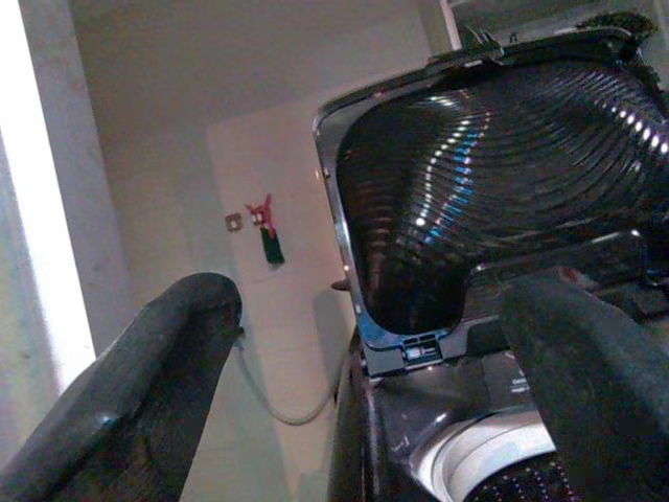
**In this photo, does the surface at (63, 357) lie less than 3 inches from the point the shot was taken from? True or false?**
false

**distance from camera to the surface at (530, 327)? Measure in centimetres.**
roughly 9.0 centimetres

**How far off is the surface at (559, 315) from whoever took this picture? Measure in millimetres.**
roughly 79 millimetres

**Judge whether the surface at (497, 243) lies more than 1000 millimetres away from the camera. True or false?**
false

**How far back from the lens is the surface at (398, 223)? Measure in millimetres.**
roughly 564 millimetres

